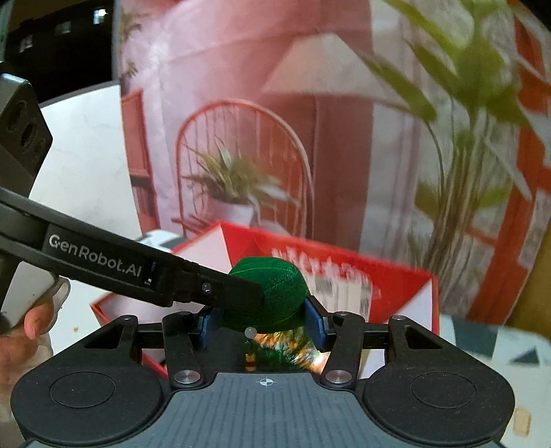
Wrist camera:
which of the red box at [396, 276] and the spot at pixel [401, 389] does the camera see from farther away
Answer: The red box at [396, 276] is the more distant one.
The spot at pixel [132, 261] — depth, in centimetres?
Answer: Somewhere near 7.0 cm.
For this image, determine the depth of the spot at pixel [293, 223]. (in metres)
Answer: That's 0.578 m.
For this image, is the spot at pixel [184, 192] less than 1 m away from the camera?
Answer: Yes.
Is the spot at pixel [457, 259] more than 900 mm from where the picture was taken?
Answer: No.
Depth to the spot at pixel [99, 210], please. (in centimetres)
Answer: 104.1 cm or so.
